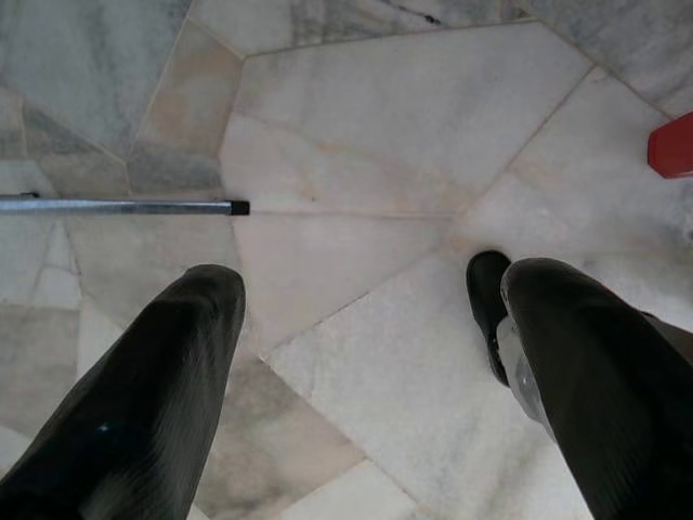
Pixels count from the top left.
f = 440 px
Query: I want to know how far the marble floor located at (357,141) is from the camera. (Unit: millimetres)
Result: 642 millimetres.
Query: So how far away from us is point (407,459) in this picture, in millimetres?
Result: It's 683 millimetres away.
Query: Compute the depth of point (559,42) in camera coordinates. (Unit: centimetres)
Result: I'd estimate 57.6 centimetres.
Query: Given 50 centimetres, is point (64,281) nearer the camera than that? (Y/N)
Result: N
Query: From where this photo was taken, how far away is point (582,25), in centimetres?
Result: Approximately 56.9 centimetres.
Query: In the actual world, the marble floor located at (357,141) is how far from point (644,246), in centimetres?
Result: I get 42.0 centimetres.
